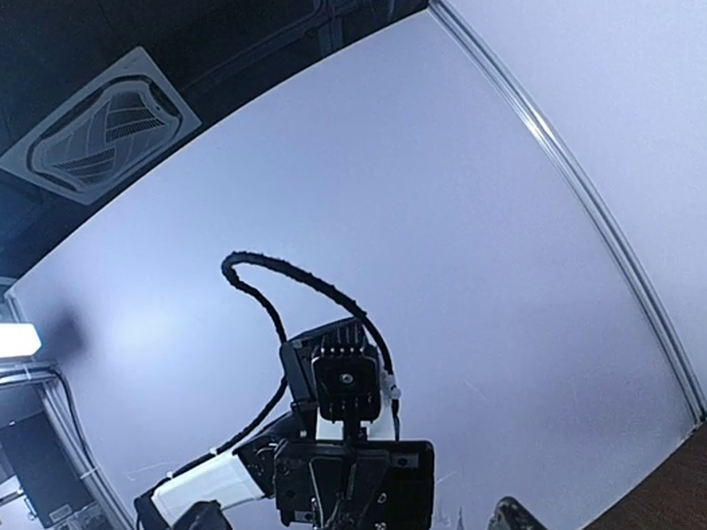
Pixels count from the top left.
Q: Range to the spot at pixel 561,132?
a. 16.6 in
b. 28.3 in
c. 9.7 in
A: b. 28.3 in
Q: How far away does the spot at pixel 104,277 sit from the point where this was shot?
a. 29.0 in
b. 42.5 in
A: a. 29.0 in
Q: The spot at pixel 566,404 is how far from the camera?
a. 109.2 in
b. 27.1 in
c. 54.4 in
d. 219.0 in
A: b. 27.1 in
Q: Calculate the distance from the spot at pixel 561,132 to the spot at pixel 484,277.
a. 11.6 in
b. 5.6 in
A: a. 11.6 in
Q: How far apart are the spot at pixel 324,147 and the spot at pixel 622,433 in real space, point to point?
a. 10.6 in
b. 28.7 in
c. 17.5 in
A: b. 28.7 in
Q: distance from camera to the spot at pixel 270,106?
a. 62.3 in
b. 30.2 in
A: b. 30.2 in
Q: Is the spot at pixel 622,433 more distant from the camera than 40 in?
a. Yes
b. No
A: b. No
